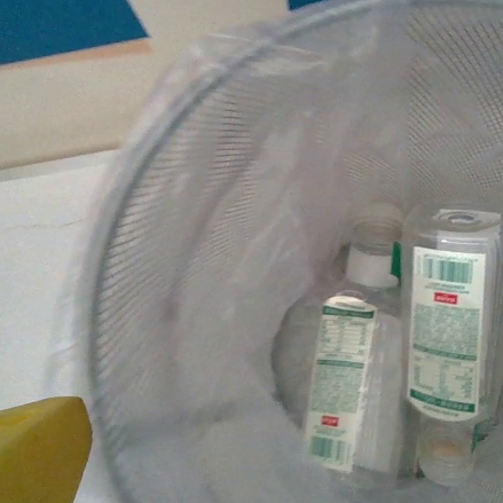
Relative to the end effector, the green-and-white label @ (347,322) falls on the right.
Along where the gripper points, the separation between its tips and the green-and-white label @ (347,322) is 0.194m.
